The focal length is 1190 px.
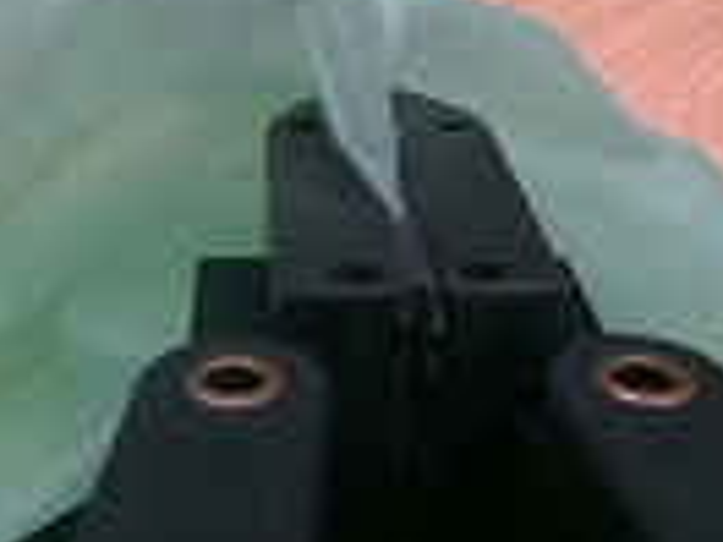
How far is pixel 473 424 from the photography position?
0.282 ft

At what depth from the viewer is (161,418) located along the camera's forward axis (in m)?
0.07

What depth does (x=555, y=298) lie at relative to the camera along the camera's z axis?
0.08 m

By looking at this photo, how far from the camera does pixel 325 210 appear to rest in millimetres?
94

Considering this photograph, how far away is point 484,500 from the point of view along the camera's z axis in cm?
8.8

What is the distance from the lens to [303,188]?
0.10m

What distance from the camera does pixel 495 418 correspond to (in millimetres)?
86

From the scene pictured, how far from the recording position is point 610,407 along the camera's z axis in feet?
0.24

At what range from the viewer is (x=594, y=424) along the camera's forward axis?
7.3 centimetres
